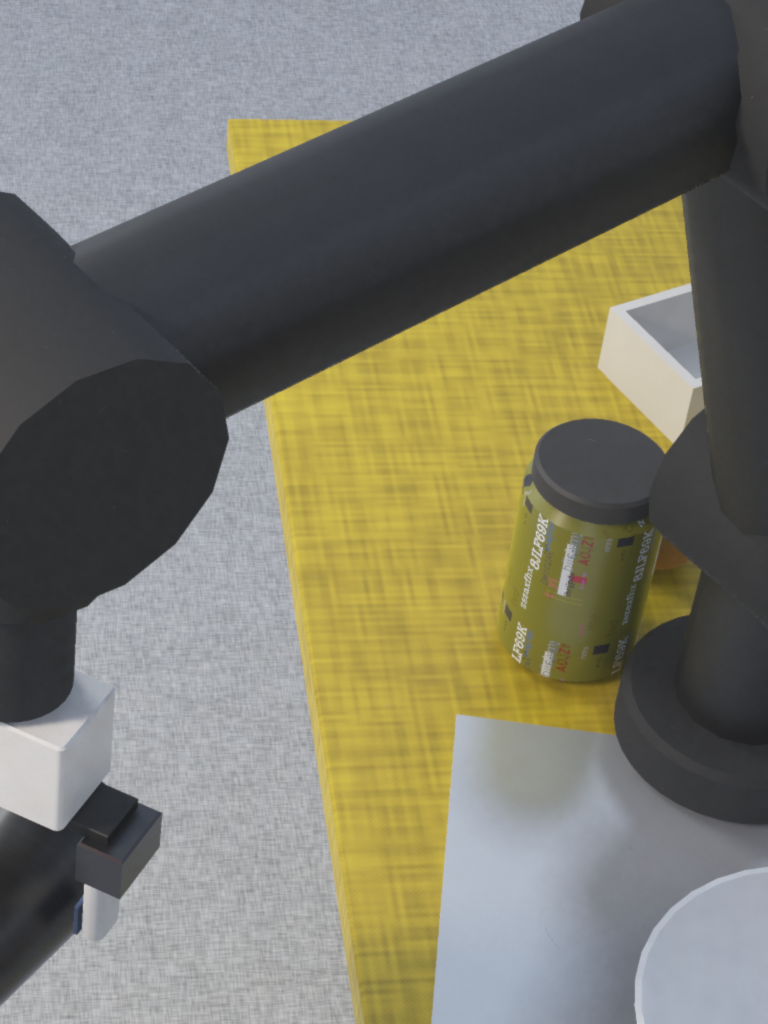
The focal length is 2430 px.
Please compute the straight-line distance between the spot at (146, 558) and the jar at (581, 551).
0.48m
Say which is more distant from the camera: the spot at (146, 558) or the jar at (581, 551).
the jar at (581, 551)
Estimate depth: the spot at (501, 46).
3.47m
